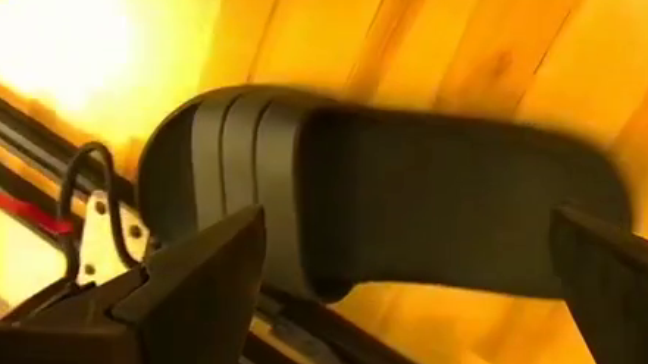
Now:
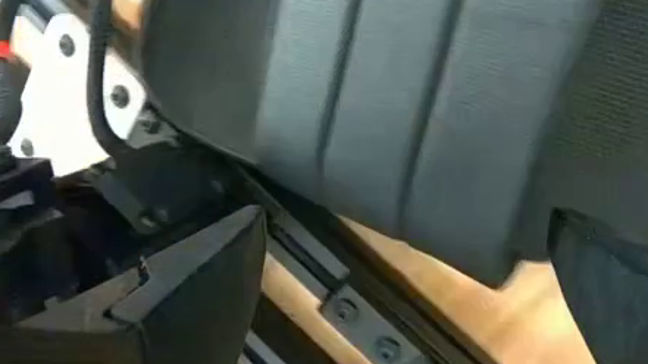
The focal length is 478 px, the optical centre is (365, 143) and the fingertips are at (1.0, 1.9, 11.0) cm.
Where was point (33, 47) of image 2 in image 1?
[82, 212]
